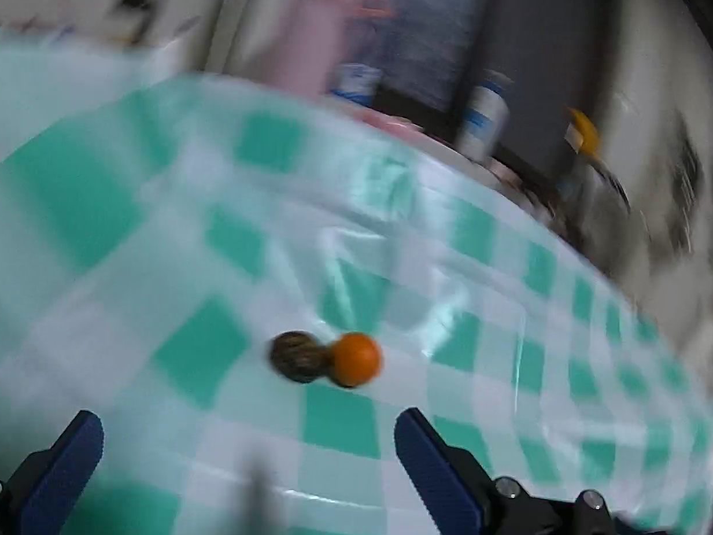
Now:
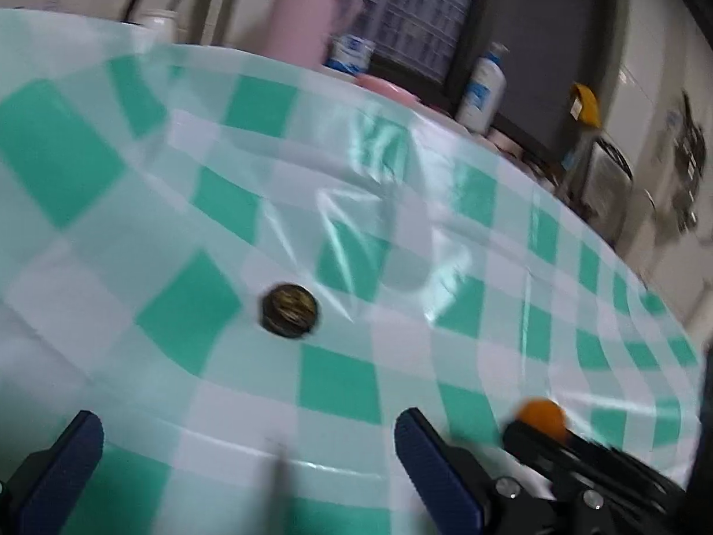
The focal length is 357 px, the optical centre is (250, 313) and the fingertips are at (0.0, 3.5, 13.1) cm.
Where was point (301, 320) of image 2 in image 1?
[306, 360]
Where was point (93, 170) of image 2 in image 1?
[113, 209]
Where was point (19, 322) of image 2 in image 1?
[42, 358]
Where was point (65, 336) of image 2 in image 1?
[87, 374]
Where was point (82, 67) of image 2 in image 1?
[102, 103]
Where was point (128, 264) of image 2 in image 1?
[149, 309]
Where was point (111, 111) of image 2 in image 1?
[129, 148]
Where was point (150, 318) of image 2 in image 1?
[164, 357]
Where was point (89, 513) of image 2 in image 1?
out of view
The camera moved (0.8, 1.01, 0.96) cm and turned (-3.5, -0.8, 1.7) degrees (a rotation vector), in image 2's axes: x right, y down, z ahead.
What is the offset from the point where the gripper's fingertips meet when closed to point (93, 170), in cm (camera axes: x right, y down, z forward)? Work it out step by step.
Match in image 1: (113, 209)
Lens distortion: too large to triangulate
Estimated depth ≈ 12.8 cm
Right of the camera ≈ -6.5 cm
Down from the camera ≈ -5.8 cm
Offset = (right, down, depth) − fingertips = (-6.5, -5.8, 12.8) − (0.0, 3.5, 13.1) = (-6.5, -9.3, -0.3) cm
If I closed now, would that point be between the fingertips? no
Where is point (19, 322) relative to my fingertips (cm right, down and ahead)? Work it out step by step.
Match in image 1: (42, 358)
Lens distortion: too large to triangulate
Estimated depth ≈ 11.8 cm
Right of the camera ≈ -9.0 cm
Down from the camera ≈ 0.4 cm
Offset = (right, down, depth) − fingertips = (-9.0, 0.4, 11.8) − (0.0, 3.5, 13.1) = (-9.0, -3.1, -1.3) cm
If I closed now, would that point be between the fingertips? no
